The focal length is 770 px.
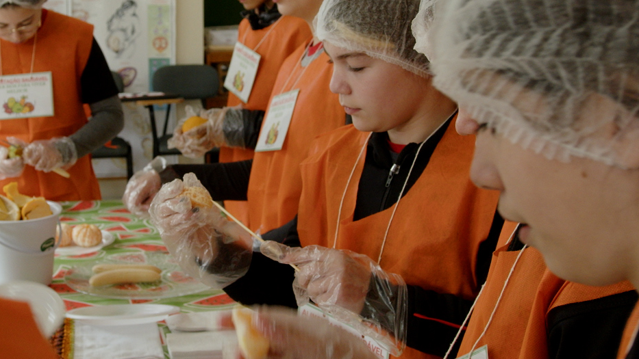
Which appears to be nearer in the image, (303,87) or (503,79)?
(503,79)

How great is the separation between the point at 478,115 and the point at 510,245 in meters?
0.55

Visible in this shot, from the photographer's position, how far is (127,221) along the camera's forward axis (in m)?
2.99

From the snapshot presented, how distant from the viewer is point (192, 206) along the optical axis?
78.2 inches

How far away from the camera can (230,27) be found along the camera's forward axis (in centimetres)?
735

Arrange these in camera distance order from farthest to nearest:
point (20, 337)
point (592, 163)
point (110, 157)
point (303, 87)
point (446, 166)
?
point (110, 157) → point (303, 87) → point (446, 166) → point (592, 163) → point (20, 337)

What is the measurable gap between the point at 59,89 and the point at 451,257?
2334mm

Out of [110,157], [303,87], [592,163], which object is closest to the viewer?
[592,163]

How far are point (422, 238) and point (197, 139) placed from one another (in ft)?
5.89

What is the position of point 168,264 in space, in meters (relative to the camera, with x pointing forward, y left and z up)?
(2.49, 0.49, -0.28)

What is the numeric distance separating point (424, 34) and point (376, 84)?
336mm

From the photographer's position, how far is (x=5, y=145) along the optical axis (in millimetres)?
3298

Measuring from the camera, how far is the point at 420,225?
175 cm

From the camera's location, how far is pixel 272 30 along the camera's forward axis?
332 centimetres

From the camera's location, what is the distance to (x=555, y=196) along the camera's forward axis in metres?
0.88

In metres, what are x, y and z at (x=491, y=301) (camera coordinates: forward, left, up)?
(1.42, -0.30, -0.21)

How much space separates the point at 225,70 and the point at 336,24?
5.18 m

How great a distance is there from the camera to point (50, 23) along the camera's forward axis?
3.45 metres

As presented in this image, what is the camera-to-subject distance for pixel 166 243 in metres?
2.00

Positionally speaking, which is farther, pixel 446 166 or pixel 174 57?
pixel 174 57

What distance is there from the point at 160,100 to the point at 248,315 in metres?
4.73

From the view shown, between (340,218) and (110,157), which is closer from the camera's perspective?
(340,218)

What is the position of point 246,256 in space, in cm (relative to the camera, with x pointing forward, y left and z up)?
(194, 18, -19)
